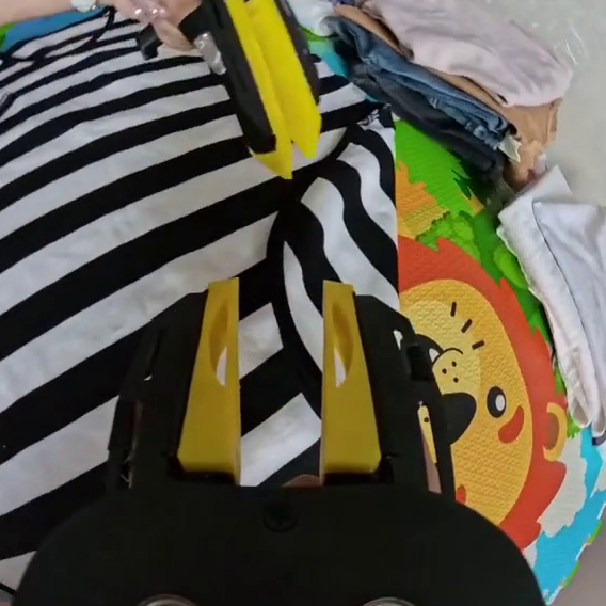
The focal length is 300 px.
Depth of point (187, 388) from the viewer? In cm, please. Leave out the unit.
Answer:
7.3
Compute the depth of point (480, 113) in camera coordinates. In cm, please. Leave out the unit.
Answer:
34.2
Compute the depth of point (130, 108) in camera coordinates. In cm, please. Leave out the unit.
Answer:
29.5
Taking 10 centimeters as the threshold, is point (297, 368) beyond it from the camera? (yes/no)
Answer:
yes
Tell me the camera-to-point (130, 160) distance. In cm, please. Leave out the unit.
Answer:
27.3
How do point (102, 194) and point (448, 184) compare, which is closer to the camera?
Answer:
point (102, 194)
